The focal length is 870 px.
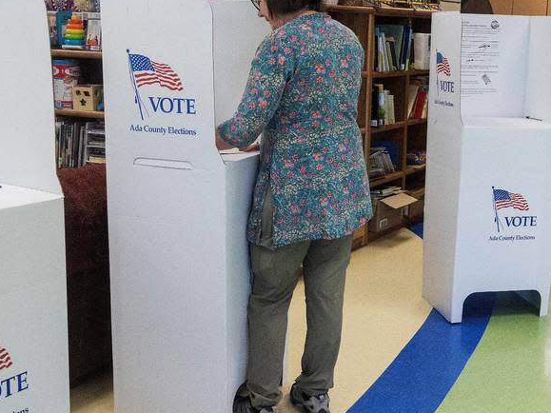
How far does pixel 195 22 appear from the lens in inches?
114

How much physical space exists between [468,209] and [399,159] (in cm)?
236

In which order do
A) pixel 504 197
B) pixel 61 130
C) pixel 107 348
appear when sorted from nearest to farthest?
pixel 107 348 < pixel 504 197 < pixel 61 130

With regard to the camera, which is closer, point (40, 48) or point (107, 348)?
point (40, 48)

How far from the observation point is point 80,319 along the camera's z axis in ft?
11.4

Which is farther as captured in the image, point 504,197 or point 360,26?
point 360,26

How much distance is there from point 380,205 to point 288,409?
2881 millimetres

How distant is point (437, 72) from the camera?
4652 millimetres

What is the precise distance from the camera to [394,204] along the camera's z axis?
611 cm

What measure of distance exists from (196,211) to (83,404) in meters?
1.03

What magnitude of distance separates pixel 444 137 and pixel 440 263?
658mm

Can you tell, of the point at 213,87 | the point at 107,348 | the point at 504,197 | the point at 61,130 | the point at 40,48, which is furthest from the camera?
the point at 61,130

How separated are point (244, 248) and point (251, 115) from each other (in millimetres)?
518

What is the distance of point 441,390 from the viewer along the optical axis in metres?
3.64

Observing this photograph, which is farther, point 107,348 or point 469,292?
point 469,292

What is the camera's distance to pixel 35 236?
2.25 m

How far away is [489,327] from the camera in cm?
442

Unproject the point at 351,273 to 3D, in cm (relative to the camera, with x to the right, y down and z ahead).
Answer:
(47, 42, 537)

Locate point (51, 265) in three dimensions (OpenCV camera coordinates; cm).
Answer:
(-60, 16, 233)

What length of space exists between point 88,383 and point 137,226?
921 mm

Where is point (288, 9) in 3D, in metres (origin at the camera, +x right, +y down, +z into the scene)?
(0.04, -0.67, 2.97)

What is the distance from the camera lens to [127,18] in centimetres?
300

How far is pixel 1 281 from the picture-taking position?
2.18 metres
